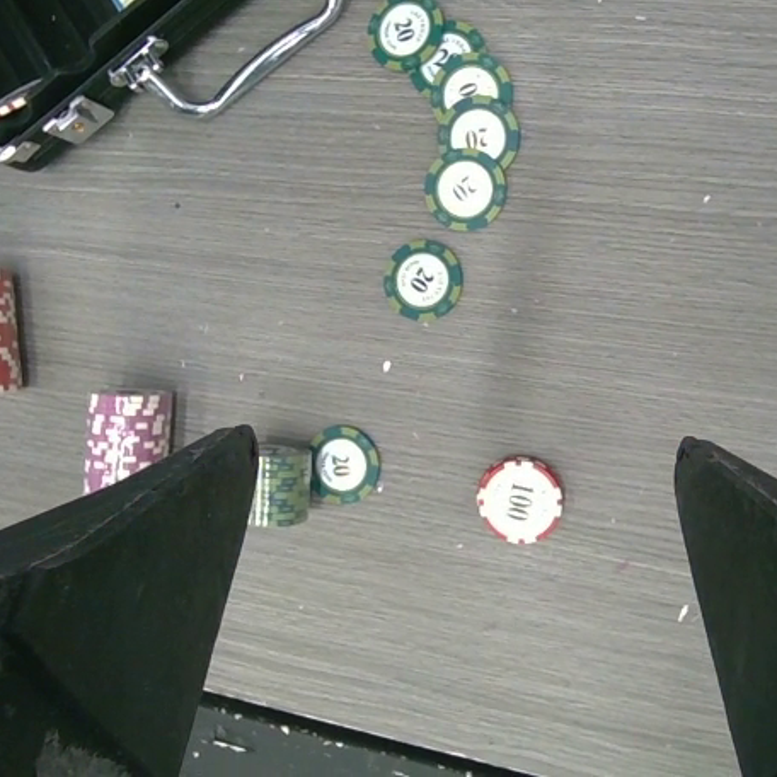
Work out how far left or right the green chip at pixel x=408, y=23 is from the claw. left by 31 millimetres
What lateral correction lines the TCP up with the red-and-white chip at pixel x=522, y=496? right by 25 millimetres
How much further along its pointing direction must the tool tip go to reach the level of the red-and-white chip at pixel x=522, y=496? 96 millimetres
